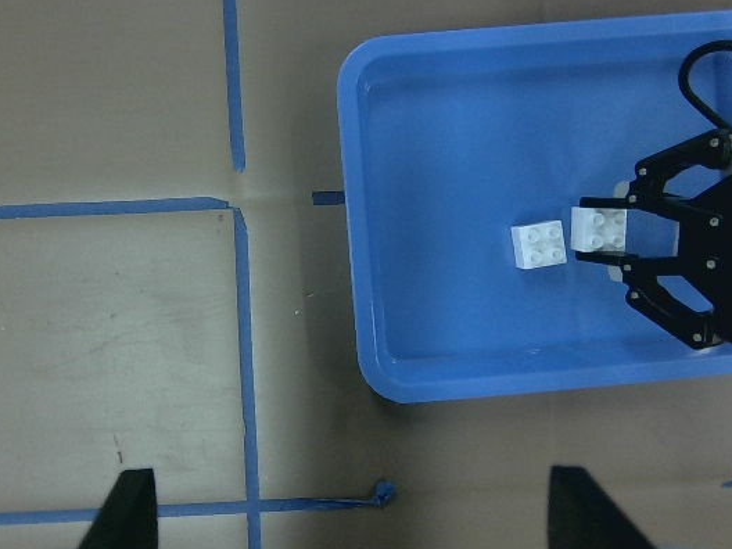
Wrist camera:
The estimated width of the block at (x=538, y=241) is 3.6 cm.
As the crow flies, the block at (x=538, y=241) to the shallow blue plastic tray at (x=478, y=131) is 9.5 cm.
